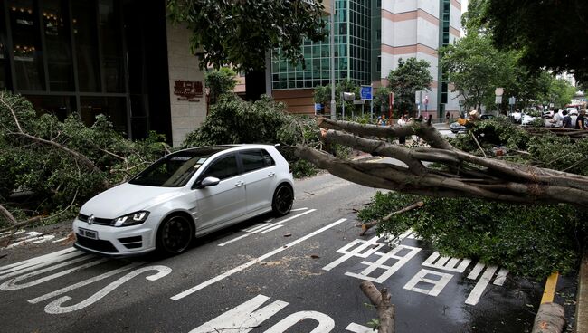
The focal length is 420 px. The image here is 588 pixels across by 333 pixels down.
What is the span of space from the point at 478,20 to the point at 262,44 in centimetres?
1149

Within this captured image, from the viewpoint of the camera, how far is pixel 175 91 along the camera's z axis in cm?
1670

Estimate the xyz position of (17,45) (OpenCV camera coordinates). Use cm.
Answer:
(-928, -406, 1408)

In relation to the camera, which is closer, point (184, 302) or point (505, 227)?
point (184, 302)

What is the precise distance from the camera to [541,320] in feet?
12.1

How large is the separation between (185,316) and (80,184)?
589 cm

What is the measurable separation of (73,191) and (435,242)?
7.47 meters

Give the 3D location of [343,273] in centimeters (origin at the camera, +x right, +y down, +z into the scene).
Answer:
(64, 139, 545)

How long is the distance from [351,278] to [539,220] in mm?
2879

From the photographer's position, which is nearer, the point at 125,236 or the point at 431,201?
the point at 125,236

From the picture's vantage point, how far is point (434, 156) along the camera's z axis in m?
3.61

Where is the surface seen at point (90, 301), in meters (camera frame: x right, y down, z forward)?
(-2.32, 1.54, 4.79)

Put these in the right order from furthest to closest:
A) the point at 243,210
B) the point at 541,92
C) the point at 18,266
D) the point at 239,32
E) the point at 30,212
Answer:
the point at 541,92, the point at 30,212, the point at 243,210, the point at 18,266, the point at 239,32

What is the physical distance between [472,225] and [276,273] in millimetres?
3026

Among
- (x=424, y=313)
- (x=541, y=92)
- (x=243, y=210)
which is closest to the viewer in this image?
(x=424, y=313)

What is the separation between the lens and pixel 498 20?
12.6 meters

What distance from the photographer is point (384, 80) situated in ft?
177

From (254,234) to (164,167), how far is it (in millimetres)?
1956

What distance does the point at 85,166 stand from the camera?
370 inches

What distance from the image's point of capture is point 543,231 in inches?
224

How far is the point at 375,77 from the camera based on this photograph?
55750mm

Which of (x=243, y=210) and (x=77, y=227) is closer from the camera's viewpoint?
(x=77, y=227)

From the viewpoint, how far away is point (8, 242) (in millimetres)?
7078
